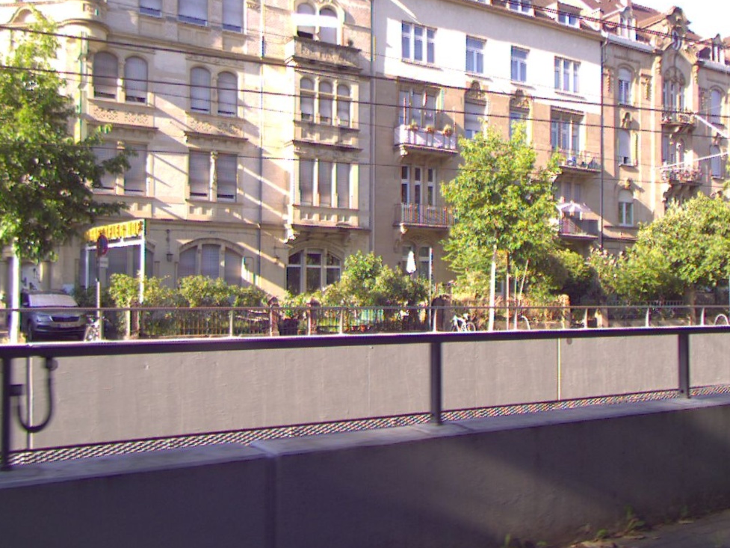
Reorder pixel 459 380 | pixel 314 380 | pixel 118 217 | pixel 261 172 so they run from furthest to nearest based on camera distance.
pixel 261 172, pixel 118 217, pixel 459 380, pixel 314 380

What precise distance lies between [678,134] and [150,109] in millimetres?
34434

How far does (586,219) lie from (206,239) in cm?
2229

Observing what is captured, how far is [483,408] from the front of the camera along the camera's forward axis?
45.9 ft

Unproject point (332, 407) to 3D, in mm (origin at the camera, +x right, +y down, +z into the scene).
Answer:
(-553, 2138, 12318)

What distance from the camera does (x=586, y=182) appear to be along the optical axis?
142 feet

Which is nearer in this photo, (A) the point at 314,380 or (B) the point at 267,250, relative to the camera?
(A) the point at 314,380

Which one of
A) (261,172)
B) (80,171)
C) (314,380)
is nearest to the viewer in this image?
(314,380)

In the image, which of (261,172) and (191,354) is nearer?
(191,354)

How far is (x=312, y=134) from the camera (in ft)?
107

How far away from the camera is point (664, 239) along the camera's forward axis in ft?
127

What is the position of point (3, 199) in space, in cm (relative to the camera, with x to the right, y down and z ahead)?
(-854, -169, 1715)

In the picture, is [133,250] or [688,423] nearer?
[688,423]

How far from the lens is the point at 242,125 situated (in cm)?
3185

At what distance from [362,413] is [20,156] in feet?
35.3

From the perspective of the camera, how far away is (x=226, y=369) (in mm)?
11343

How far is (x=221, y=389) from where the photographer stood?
11279 millimetres

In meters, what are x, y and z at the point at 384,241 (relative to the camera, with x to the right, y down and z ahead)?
(0.91, -1.54, 35.68)

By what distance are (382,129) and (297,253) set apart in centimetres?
802

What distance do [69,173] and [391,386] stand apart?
10333 millimetres

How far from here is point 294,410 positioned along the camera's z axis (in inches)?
471

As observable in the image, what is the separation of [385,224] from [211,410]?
992 inches

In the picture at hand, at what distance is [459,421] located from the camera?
13.8 metres
